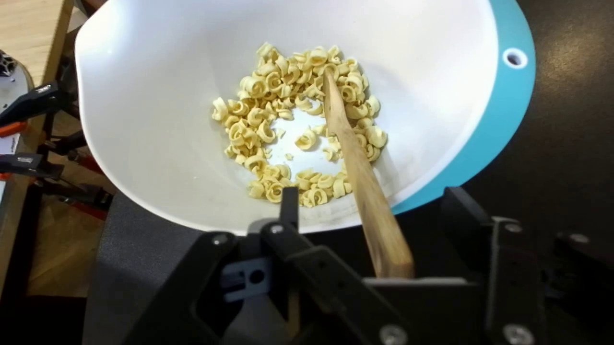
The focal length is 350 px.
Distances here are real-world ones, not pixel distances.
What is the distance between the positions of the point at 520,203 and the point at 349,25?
0.238 metres

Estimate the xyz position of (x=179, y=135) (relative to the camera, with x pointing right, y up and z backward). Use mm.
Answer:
(-121, 35, -326)

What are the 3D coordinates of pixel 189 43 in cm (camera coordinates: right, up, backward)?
(-11.5, 12.5, -33.9)

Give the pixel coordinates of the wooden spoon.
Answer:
[362, 185]

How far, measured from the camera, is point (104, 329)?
1.144 feet

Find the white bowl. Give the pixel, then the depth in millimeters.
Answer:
(159, 119), 309 millimeters

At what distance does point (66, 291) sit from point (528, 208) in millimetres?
1365

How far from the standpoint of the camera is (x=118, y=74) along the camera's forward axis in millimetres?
285

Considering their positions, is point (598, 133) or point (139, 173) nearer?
point (139, 173)

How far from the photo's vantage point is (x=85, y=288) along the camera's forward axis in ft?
3.842

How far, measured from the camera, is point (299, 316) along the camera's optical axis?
0.104 m

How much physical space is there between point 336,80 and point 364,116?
48 mm

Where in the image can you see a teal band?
(510,113)

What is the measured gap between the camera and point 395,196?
0.186m

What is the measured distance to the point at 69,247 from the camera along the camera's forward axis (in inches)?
48.72

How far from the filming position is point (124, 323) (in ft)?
1.141

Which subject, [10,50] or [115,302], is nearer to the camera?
[115,302]

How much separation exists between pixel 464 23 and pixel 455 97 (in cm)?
5.3

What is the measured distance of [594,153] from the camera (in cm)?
33.6
